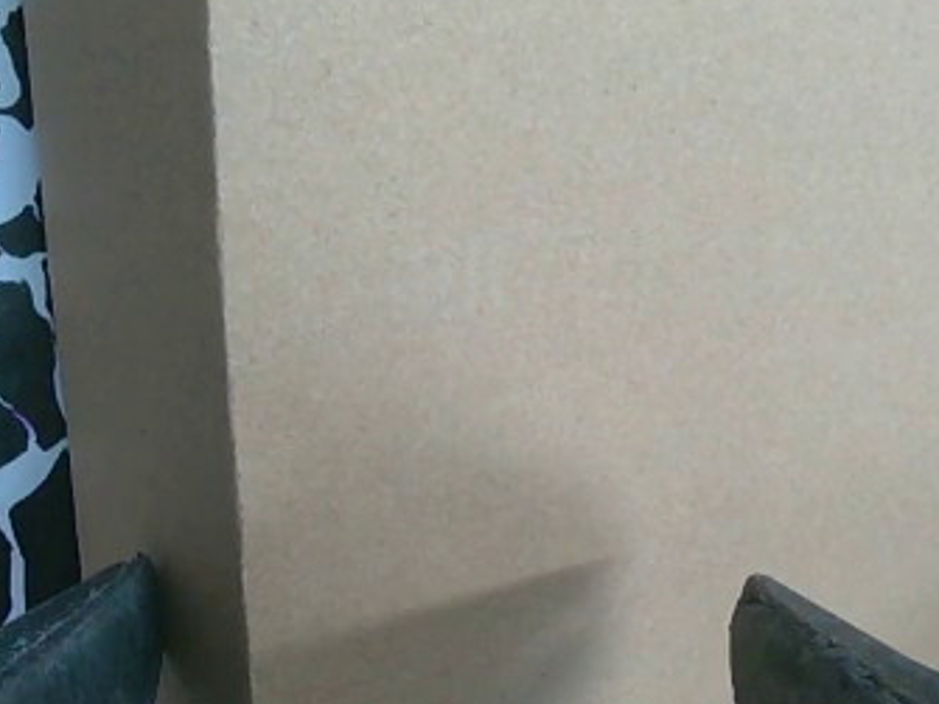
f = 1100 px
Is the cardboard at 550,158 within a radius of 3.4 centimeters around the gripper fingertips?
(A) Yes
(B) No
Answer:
B
